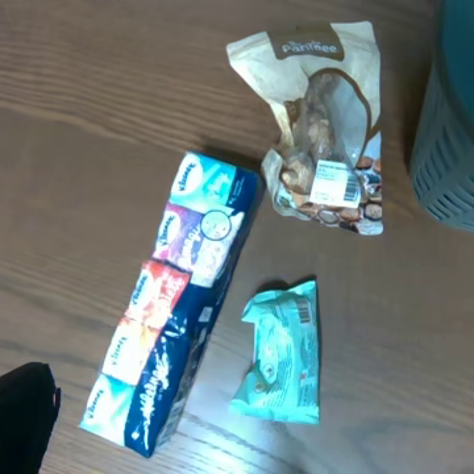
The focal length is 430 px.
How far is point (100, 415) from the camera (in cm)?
36.9
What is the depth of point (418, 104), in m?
0.434
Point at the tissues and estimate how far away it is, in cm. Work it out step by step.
Position in the image: (169, 310)
Endpoints: (120, 444), (230, 163)
Apparent size = √((230 − 120)² + (444 − 163)²) = 302 px
True size ≈ 26.3 cm
Distance = focal length × true size ÷ apparent size = 430 × 26.3 ÷ 302 = 37.4 cm
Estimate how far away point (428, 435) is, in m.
0.392
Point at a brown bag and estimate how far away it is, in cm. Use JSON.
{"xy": [315, 107], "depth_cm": 39.8}
